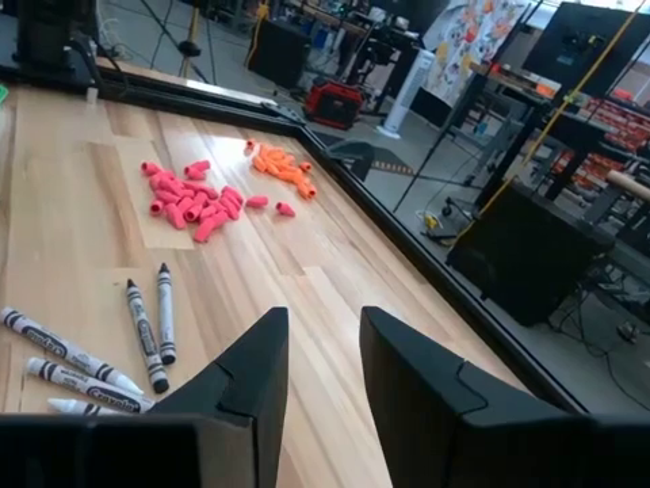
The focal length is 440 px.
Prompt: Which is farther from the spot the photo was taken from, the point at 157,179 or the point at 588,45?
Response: The point at 588,45.

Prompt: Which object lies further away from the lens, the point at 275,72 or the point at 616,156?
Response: The point at 275,72.

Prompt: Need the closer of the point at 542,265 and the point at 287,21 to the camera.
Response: The point at 542,265.

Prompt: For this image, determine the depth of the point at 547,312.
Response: 7.1 feet.

